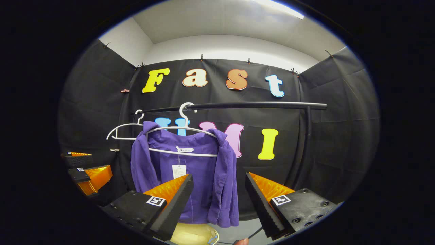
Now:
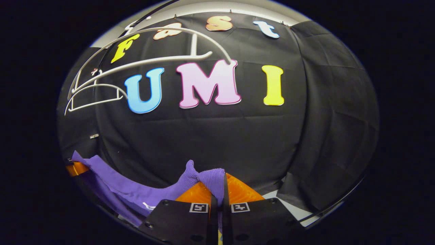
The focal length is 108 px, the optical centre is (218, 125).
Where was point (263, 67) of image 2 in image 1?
[262, 130]
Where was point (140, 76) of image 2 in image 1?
[169, 120]
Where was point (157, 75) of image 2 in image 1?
[184, 125]
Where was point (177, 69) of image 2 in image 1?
[200, 125]
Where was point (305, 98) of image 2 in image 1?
[294, 151]
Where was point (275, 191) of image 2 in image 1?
[260, 222]
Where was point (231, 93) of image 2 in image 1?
[235, 150]
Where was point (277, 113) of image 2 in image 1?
[267, 164]
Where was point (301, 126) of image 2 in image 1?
[287, 173]
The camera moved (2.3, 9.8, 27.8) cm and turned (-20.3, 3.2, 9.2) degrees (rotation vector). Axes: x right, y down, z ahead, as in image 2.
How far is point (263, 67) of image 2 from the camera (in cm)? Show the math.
Same point in image 1: (262, 130)
Lens distortion: too large to triangulate
Depth ~ 53.7 cm
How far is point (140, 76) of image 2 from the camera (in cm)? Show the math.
Same point in image 1: (169, 120)
Lens distortion: too large to triangulate
Depth ~ 48.8 cm
